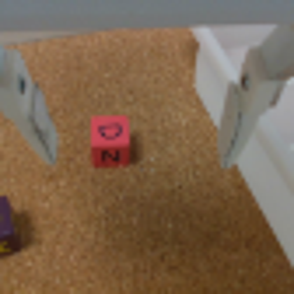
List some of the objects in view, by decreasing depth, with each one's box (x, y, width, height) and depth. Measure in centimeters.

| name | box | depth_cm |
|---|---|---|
| red letter cube | [91, 116, 39, 52] | 34.0 |
| white plastic tray | [192, 24, 102, 242] | 30.5 |

